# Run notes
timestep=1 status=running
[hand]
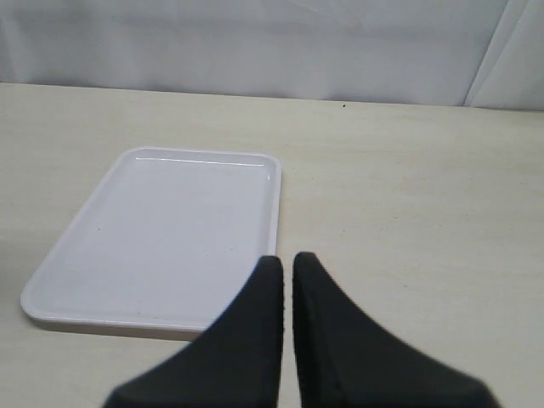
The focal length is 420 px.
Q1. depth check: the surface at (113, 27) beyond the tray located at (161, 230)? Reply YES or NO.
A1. YES

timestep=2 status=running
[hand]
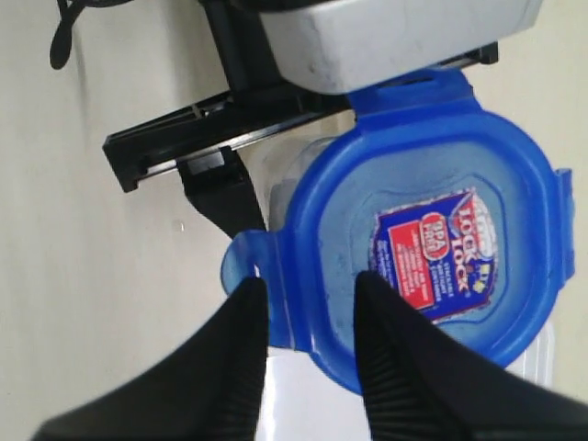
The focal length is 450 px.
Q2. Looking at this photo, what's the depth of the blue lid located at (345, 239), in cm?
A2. 12.4 cm

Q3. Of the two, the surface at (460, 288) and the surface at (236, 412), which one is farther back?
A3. The surface at (460, 288)

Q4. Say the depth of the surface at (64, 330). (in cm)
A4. 26.7 cm

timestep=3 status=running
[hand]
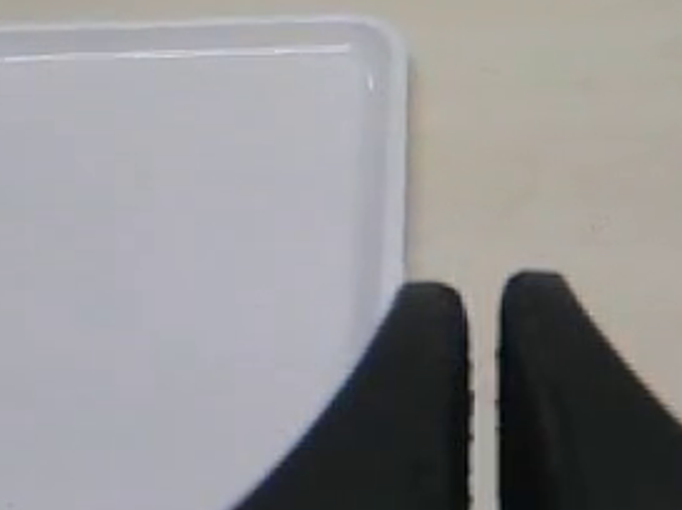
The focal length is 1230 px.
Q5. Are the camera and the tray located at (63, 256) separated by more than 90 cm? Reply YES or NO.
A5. NO

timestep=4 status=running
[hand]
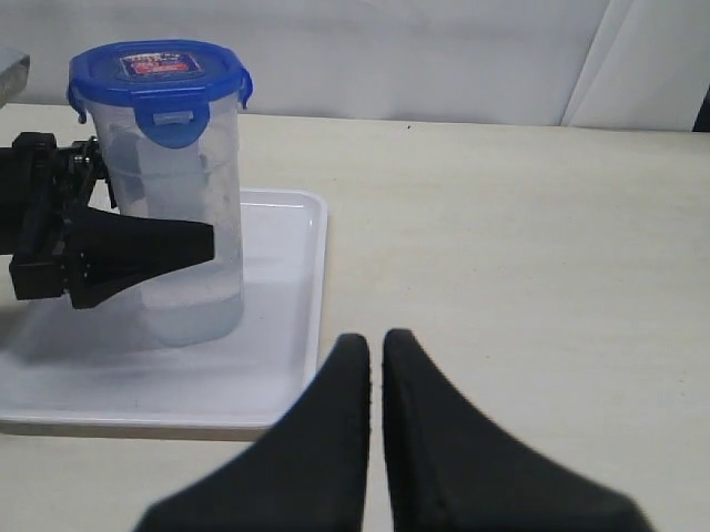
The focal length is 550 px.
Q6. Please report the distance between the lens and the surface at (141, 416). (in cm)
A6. 30.3 cm

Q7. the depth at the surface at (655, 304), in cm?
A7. 41.5 cm

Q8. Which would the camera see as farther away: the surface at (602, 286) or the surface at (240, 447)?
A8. The surface at (602, 286)

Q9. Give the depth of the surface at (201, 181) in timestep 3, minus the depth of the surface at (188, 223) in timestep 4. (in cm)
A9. 15.6 cm

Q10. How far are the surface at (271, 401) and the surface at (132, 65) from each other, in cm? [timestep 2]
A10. 22.7 cm

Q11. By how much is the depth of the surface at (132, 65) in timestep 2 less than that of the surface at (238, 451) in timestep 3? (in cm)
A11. 9.7 cm

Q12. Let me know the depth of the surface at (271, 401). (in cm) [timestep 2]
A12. 30.4 cm

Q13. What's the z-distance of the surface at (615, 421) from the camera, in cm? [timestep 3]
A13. 8.7 cm

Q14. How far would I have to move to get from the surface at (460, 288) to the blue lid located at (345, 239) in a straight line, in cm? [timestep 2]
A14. 4.0 cm

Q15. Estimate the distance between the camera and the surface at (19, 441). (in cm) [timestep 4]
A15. 29.4 cm

